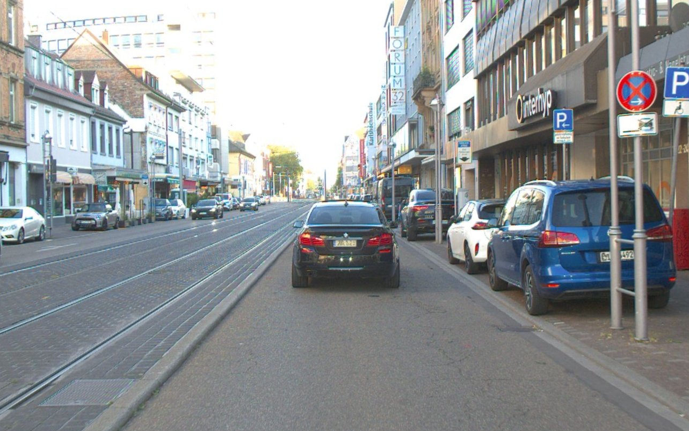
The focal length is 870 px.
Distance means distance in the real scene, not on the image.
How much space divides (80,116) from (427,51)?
23.7 meters

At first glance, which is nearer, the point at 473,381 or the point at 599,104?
the point at 473,381

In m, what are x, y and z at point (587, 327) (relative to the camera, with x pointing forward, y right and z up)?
(10.25, 2.86, -1.25)

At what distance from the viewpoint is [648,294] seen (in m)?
11.9

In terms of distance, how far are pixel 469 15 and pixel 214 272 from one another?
93.7 ft

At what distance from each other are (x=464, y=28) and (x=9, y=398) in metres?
39.6

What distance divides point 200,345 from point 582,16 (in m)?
17.8

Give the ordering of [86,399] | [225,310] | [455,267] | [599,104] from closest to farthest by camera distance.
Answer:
1. [86,399]
2. [225,310]
3. [599,104]
4. [455,267]

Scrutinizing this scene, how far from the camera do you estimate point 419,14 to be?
6541 centimetres

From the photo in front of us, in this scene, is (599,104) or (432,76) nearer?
(599,104)

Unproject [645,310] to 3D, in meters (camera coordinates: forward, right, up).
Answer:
(11.28, 3.90, -1.18)

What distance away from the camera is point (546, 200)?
1133 cm

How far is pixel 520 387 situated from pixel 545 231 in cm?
428

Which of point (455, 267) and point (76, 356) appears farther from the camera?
point (455, 267)

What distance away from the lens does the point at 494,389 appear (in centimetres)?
726

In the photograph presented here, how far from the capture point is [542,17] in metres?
27.0

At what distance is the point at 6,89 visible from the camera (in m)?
43.3

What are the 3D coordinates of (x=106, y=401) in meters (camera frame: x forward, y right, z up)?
(6.46, -1.77, -1.32)

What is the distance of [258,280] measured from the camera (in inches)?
622

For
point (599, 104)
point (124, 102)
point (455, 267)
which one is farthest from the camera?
point (124, 102)

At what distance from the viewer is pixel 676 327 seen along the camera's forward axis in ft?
32.4

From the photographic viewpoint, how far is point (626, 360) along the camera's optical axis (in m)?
8.33

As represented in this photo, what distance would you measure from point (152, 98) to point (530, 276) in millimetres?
70476
